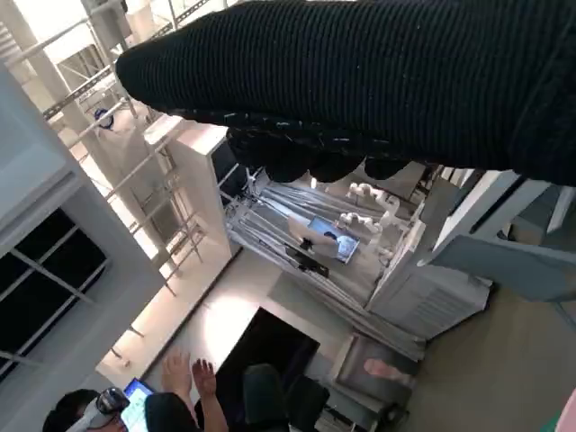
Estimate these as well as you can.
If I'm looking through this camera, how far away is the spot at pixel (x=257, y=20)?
6.7 centimetres

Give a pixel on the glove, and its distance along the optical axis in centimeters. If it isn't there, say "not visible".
(x=379, y=81), 6.0 centimetres

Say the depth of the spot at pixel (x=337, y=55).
6.1 centimetres

